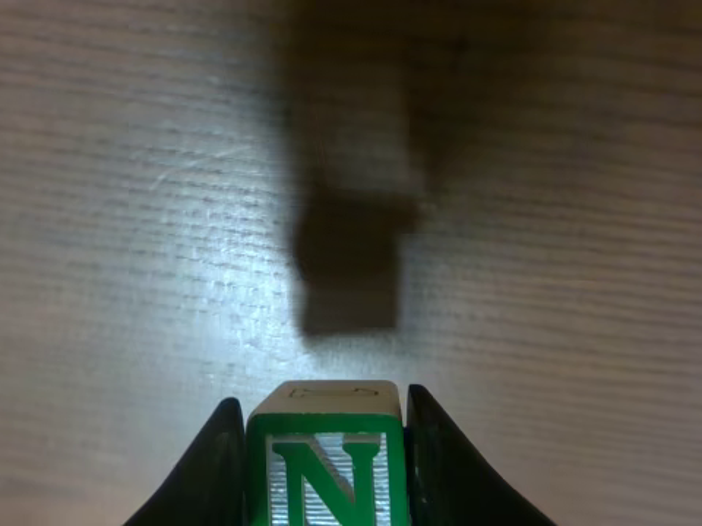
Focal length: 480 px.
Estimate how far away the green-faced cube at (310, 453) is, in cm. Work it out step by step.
True size ≈ 2.6 cm
Edges: (247, 453), (402, 453)
Size in the image = 402 − 247 = 155 px
Distance = focal length × true size ÷ size in the image = 480 × 2.6 ÷ 155 = 8.1 cm
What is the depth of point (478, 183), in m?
0.110
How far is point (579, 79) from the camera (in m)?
0.098
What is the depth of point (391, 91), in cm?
10.1
